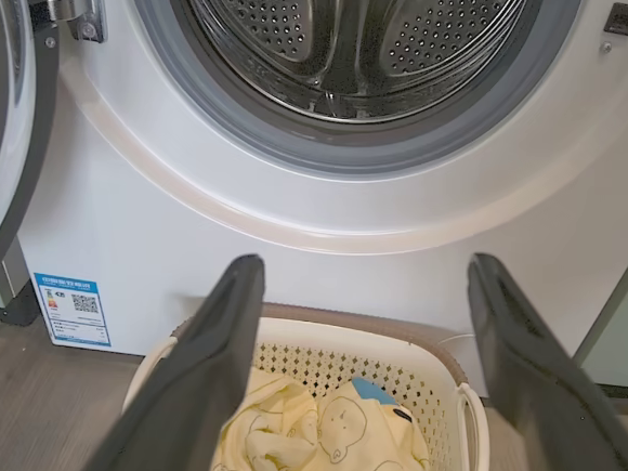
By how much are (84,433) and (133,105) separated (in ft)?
1.232

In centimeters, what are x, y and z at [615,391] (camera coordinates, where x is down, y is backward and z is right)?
(19.0, -62.2, 36.4)

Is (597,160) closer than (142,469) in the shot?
No

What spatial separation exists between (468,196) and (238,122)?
210 mm

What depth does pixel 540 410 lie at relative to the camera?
0.234 feet

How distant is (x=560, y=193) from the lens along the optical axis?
43.0cm

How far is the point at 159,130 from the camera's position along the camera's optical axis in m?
0.462

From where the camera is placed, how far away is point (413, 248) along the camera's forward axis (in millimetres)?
493

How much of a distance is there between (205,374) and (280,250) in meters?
0.435

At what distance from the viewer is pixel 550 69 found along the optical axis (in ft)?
1.246

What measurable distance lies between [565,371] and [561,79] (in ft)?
1.233

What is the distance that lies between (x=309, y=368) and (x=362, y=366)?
0.059m

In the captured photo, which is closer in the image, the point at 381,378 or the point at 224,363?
the point at 224,363

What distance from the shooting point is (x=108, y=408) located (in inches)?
25.24

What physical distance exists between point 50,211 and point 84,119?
11.9cm

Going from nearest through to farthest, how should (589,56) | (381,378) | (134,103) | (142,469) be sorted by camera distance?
(142,469), (589,56), (134,103), (381,378)

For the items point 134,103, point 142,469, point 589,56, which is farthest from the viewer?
point 134,103

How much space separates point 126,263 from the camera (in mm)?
554

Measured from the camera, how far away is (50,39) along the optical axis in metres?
0.369

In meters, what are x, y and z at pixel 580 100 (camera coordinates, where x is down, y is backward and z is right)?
(-0.105, -0.390, 0.209)

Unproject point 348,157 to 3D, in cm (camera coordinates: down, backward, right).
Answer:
(-6.7, -45.9, 3.0)

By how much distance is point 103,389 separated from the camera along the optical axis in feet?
2.158
